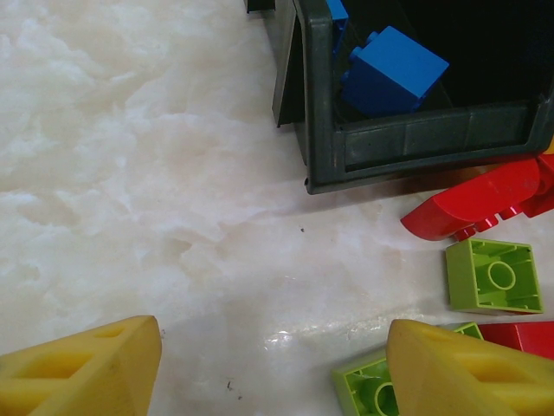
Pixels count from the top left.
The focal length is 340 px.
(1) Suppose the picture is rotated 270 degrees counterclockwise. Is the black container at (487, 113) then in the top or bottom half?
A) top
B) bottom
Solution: B)
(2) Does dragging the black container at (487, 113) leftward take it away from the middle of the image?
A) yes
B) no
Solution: B)
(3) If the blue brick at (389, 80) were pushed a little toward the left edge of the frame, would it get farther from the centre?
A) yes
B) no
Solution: B)
